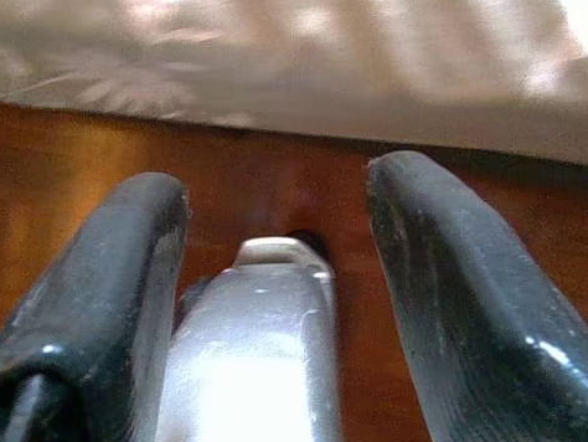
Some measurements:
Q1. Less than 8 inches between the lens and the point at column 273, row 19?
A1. no

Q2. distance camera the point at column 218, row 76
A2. roughly 13.3 inches

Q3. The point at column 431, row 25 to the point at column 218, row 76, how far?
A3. roughly 5.7 inches

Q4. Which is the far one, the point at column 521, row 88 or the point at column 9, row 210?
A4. the point at column 9, row 210

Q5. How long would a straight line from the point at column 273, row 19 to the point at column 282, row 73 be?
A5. roughly 1.9 inches

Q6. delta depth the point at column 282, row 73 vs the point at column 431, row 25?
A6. roughly 2.1 inches

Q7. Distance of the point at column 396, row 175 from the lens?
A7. roughly 3.4 inches

